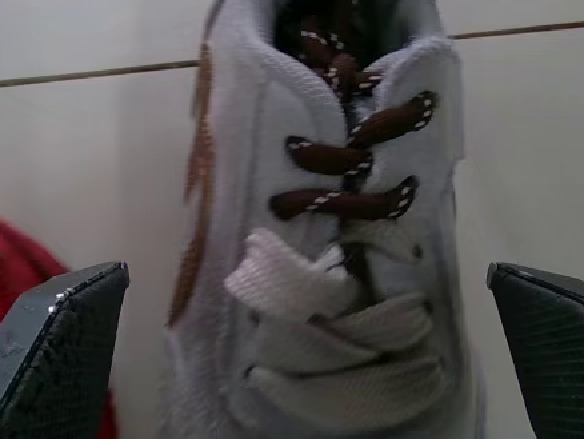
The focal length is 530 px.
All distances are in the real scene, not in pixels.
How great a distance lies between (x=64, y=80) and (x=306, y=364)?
146 mm

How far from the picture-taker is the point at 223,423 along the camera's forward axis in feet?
0.343

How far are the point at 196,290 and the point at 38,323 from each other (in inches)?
1.84

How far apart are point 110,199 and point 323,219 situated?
0.102 metres

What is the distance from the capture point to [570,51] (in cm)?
21.5

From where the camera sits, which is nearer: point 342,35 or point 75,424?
point 75,424

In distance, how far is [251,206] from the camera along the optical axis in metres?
0.105

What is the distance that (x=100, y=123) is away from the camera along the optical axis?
0.606 ft

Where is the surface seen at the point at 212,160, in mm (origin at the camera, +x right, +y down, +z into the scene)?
(-17, -13, 114)

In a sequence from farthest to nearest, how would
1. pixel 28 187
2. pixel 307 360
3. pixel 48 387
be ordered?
pixel 28 187 > pixel 307 360 > pixel 48 387

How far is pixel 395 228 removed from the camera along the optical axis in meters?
0.101

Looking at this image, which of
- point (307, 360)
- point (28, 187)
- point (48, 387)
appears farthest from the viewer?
point (28, 187)

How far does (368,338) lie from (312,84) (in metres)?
0.049

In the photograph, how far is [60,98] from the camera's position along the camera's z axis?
0.186 m

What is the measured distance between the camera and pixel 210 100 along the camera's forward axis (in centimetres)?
12.1

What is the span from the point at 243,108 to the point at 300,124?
1.4 cm

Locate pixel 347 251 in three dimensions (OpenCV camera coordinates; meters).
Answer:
(0.010, 0.006, 0.101)

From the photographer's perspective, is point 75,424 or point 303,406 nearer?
point 75,424

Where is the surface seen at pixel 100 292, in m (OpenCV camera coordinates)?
(-0.032, 0.012, 0.085)

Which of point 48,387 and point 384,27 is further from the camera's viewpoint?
point 384,27

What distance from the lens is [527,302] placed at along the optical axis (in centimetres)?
9.2

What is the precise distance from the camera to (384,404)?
0.101 meters
